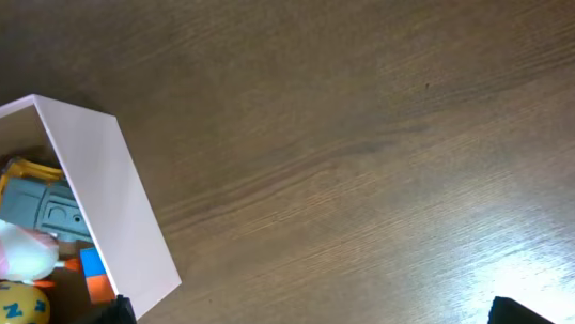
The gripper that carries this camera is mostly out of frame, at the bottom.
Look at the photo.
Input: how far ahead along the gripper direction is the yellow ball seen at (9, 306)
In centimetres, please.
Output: 16.2 cm
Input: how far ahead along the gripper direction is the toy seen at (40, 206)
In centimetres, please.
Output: 18.0 cm
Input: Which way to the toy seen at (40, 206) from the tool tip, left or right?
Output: left
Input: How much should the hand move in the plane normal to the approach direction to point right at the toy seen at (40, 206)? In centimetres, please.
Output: left by 22.0 cm, then down by 5.9 cm
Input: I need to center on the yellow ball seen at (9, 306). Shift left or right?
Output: left
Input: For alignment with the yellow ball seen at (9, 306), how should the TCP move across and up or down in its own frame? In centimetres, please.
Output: left by 26.3 cm, then down by 14.9 cm
